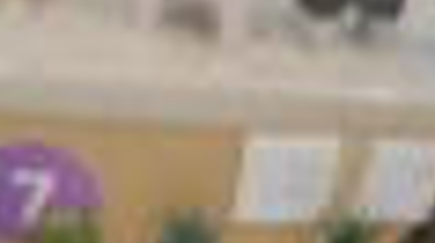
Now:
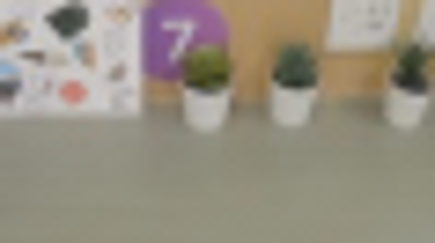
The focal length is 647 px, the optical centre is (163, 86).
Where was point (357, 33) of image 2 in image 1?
[276, 201]
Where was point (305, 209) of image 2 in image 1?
out of view
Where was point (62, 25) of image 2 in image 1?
out of view
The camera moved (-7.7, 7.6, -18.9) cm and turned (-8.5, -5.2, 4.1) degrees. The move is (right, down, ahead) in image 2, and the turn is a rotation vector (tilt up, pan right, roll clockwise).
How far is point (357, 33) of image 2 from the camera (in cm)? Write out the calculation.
Same point in image 1: (276, 201)
Lens distortion: too large to triangulate
Estimated depth: about 77.0 cm
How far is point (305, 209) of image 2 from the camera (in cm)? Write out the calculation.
Same point in image 1: out of view, so can't triangulate
Estimated depth: about 66.4 cm
